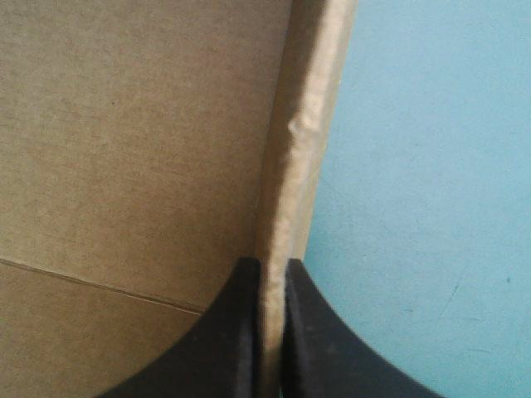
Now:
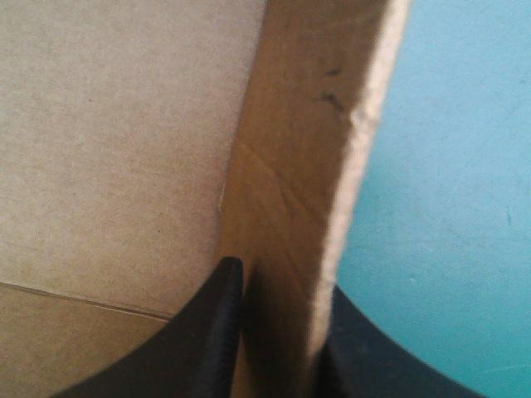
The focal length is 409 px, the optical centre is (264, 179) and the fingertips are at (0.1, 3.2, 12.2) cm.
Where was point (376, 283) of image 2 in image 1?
[342, 260]
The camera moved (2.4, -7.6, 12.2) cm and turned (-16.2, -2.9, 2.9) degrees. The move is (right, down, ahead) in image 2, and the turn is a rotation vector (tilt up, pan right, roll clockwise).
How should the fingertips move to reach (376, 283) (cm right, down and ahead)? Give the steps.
Same point in image 1: (342, 260)
Lens distortion: small
Without the rotation = (342, 260) rotated by (16.2, 2.9, -2.9) degrees = (364, 139)
Disparity in y = 139 - 283 = -144 px
Pixels from centre = 139 - 179 = -40 px
Depth = (focal length · move down - pixels from centre · move ahead) / disparity = (409 · (-7.6) - (-40) · 12.2) / (-144) = (-3108.4 - (-488)) / (-144) = -2620.4 / (-144) = 18.2 cm
Right of the camera = (x - centre x) · depth / focal length = (376 - 264) · 18.2 / 409 = 5.0 cm
Down from the camera = (y - centre y) · depth / focal length = (283 - 179) · 18.2 / 409 = 4.6 cm
Offset = (right, down, depth) - fingertips = (5.0, 4.6, 18.2) - (0.1, 3.2, 12.2) = (4.9, 1.4, 6.0) cm
Between the fingers? no
